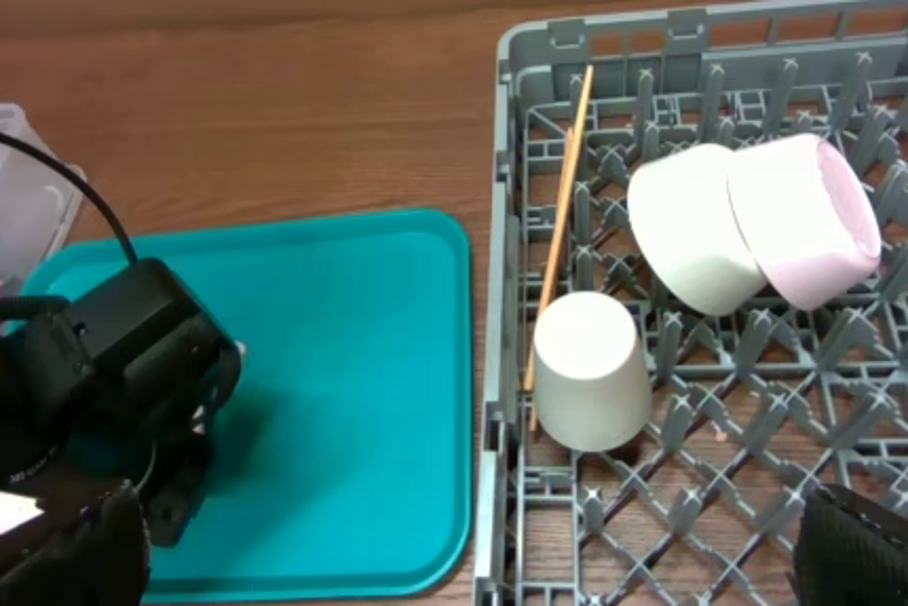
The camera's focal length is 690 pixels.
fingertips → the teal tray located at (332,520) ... 16.4 inches
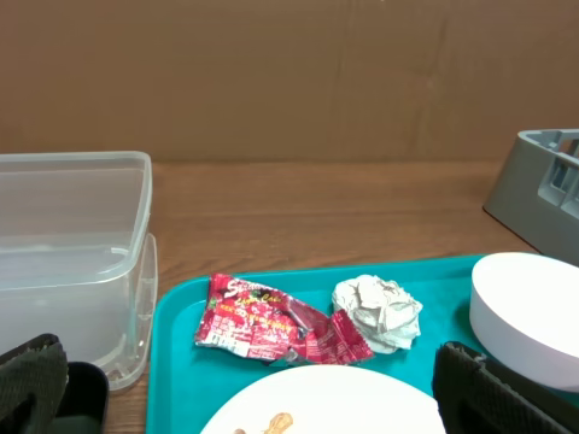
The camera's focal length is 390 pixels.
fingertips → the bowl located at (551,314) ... 11.5 inches
